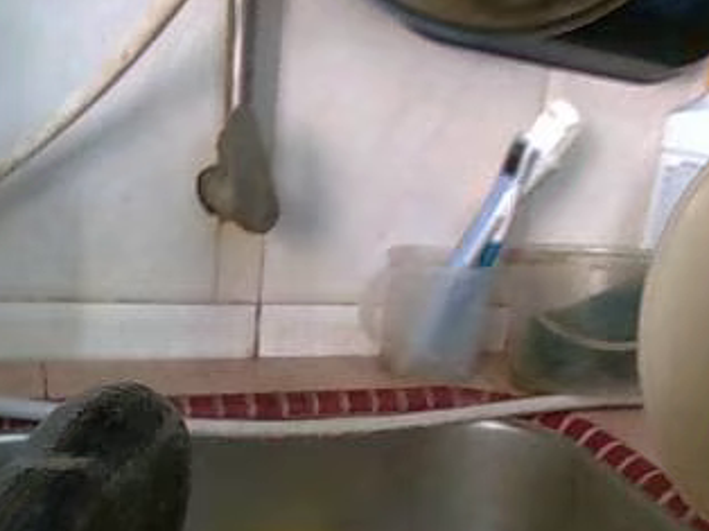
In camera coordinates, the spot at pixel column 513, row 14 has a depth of 0.555 m.
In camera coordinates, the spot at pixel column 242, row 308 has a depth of 0.587 m.
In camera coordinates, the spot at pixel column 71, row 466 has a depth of 0.077 m.
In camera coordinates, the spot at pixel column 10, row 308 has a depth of 0.533 m.
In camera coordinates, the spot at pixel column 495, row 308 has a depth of 0.580 m.
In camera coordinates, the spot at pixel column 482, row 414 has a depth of 0.548 m.
